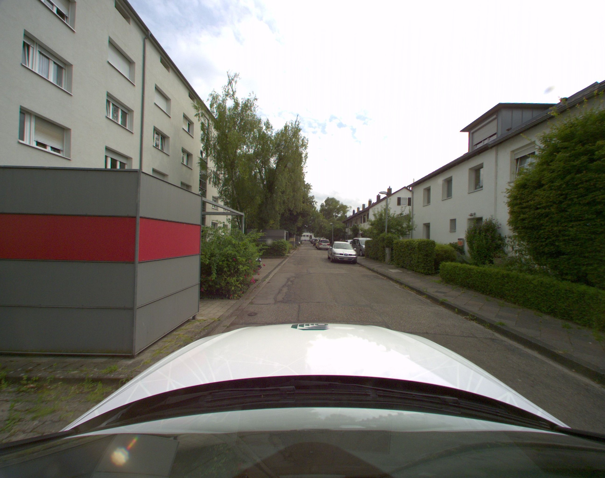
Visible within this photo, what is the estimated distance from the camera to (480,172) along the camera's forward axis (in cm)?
1241

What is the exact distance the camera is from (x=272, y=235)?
65.6ft

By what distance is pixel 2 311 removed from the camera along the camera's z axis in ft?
9.09

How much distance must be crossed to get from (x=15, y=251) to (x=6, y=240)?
0.61 ft

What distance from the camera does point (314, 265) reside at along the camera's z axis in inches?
520

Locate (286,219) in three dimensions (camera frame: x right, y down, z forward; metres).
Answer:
(-3.00, -2.60, 33.83)

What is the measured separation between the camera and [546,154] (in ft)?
16.1

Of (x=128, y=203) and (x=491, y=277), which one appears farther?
(x=491, y=277)

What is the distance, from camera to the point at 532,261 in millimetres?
5169

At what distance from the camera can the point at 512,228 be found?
18.4ft

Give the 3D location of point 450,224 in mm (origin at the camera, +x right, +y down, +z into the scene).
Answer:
(8919, -826, 14043)

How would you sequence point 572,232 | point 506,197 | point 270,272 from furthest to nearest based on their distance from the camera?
point 270,272, point 506,197, point 572,232

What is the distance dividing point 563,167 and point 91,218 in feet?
25.7

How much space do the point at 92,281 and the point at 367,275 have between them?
8.89 meters

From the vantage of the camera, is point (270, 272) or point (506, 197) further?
point (270, 272)

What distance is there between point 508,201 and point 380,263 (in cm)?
851

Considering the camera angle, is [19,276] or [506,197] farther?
[506,197]

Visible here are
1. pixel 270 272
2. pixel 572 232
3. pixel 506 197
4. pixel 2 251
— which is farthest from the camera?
pixel 270 272

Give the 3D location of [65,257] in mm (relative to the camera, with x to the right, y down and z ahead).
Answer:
(-2954, 238, 2767)

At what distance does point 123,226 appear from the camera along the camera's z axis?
2760 millimetres

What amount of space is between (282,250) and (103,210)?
52.0 feet

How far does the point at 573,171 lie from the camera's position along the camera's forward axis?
14.0ft

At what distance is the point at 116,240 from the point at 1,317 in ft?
5.37
